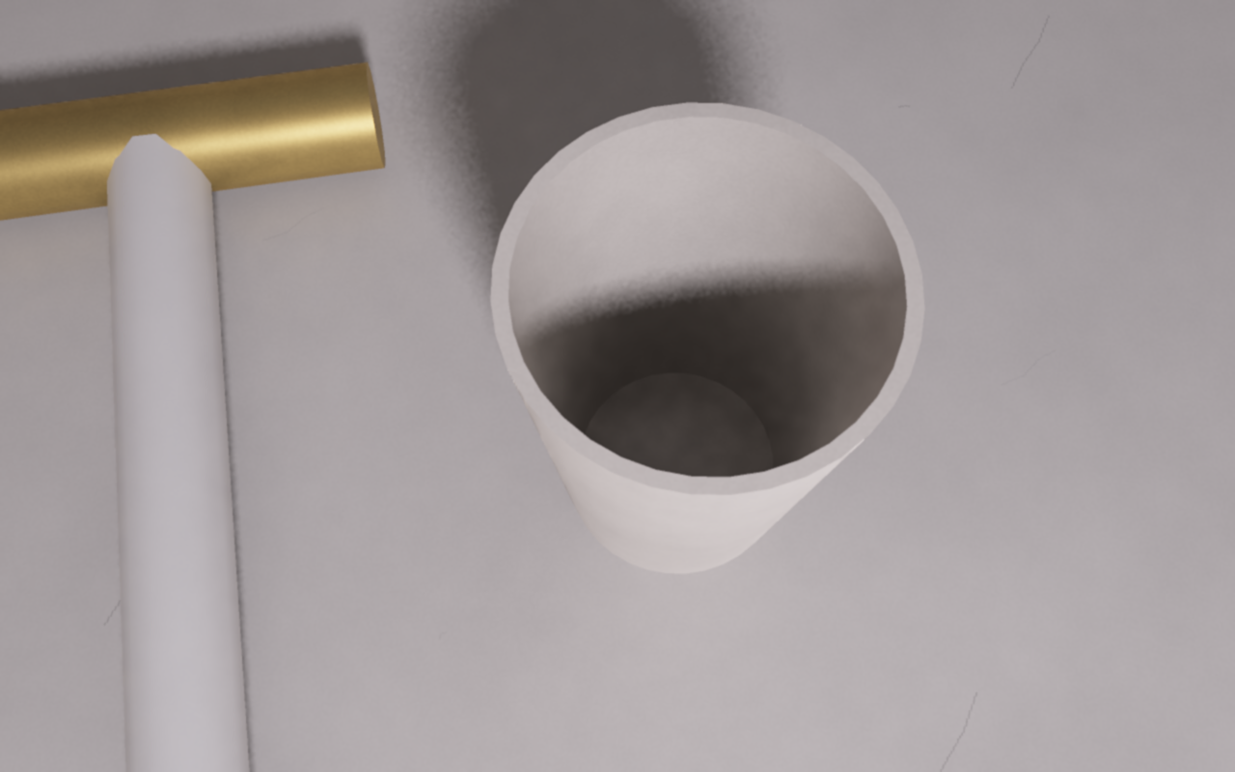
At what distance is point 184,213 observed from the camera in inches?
12.55

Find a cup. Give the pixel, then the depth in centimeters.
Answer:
(702, 323), 30.4 centimeters

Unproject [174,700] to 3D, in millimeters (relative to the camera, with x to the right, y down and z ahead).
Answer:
(-91, 65, 274)

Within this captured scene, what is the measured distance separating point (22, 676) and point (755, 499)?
18.1 centimetres

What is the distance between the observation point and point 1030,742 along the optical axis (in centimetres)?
29.8

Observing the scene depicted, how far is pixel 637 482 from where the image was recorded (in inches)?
8.49

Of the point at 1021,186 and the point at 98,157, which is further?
the point at 1021,186

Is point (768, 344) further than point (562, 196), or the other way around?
point (768, 344)

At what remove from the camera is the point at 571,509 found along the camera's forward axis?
1.039 feet

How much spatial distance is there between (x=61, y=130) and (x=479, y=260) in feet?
0.344

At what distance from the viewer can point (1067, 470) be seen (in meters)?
0.322

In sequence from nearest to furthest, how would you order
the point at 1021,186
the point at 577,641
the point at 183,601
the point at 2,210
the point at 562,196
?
1. the point at 562,196
2. the point at 183,601
3. the point at 577,641
4. the point at 2,210
5. the point at 1021,186

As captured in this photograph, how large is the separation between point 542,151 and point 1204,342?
0.176m

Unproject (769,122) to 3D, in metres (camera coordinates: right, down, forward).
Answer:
(0.027, -0.048, 0.241)

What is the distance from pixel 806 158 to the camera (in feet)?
0.796

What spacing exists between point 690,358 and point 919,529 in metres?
0.068

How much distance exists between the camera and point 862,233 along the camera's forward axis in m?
0.243

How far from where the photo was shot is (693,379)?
1.067 ft
